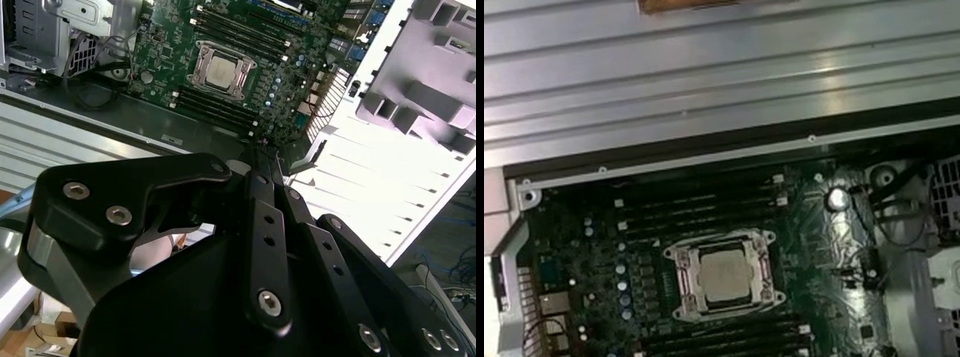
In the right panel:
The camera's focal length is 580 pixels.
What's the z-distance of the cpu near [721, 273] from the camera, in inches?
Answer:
20.1
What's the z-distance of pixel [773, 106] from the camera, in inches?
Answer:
22.0
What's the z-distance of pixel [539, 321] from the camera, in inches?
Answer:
18.1
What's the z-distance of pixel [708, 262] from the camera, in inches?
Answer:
20.1
